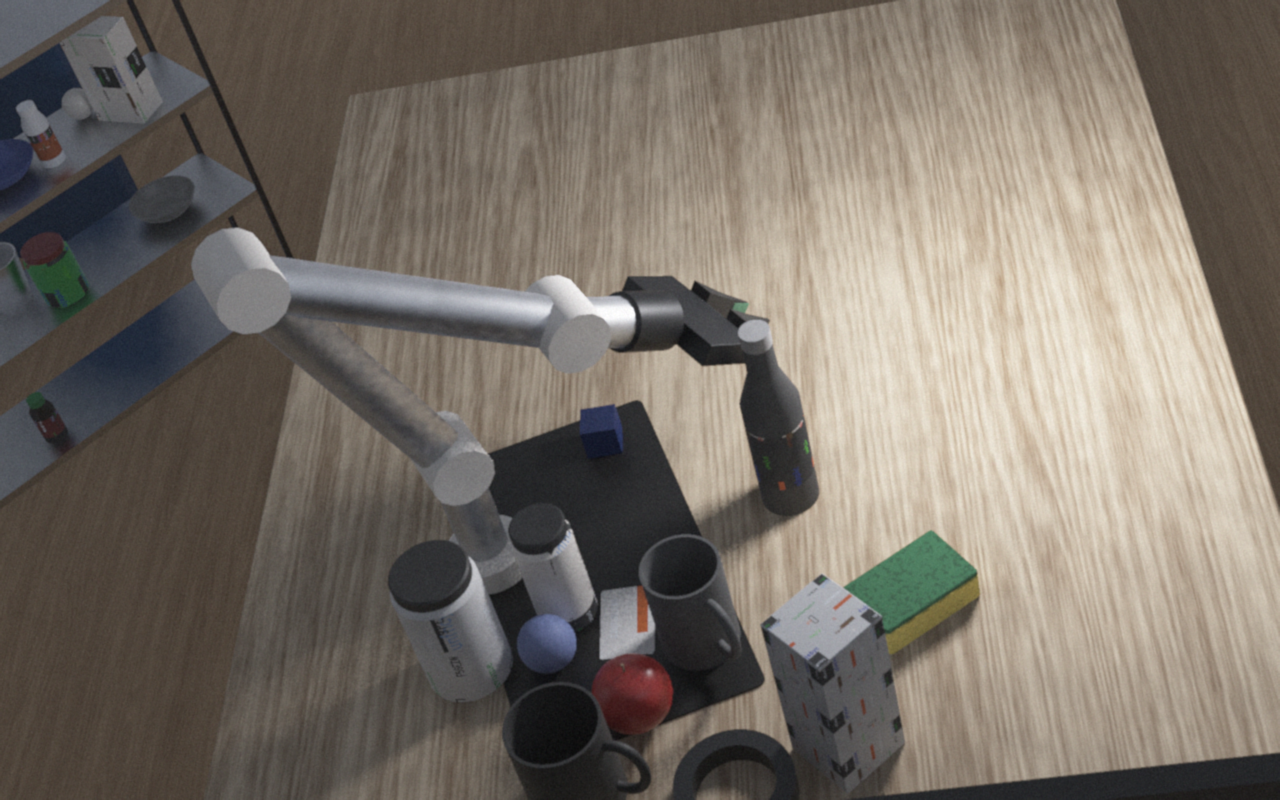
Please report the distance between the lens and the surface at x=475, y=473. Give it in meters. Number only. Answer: 1.78
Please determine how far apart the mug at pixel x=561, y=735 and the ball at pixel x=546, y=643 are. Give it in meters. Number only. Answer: 0.10
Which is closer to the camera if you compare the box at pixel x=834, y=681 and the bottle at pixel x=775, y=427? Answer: box
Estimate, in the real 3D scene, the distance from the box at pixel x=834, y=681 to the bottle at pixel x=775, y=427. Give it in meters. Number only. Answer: 0.33
